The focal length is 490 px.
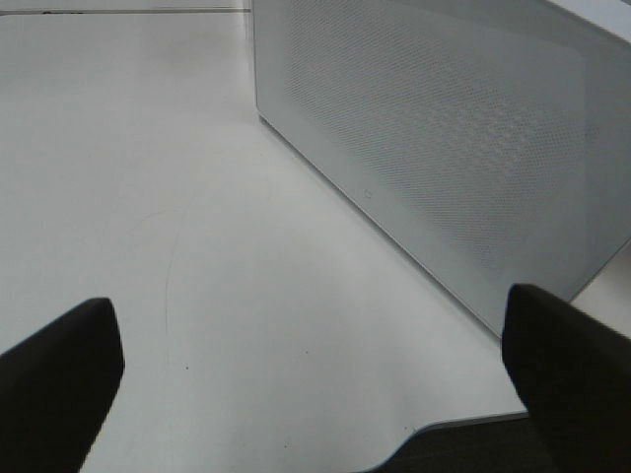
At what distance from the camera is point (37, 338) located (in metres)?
0.096

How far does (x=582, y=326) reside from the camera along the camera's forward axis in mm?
96

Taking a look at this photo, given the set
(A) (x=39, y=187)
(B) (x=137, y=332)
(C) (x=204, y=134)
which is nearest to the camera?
(B) (x=137, y=332)

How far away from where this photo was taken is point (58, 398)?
9.4 cm

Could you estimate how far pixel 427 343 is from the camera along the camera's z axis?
39.4cm

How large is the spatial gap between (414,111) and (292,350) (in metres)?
0.204

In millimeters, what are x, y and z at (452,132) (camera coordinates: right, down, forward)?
(92, -55, 325)

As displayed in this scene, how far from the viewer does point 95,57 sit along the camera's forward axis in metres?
0.618

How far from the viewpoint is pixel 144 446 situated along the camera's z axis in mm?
334

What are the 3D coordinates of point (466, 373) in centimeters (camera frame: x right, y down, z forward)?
(11.9, 12.3, 38.0)

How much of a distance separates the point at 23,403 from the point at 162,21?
0.688m

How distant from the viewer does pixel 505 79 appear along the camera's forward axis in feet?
0.900

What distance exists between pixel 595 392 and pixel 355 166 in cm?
36.0

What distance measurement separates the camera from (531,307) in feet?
0.353

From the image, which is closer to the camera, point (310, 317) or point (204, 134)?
point (310, 317)

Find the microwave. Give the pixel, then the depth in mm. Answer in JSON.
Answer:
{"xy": [443, 147], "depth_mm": 338}

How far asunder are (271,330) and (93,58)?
17.28 inches
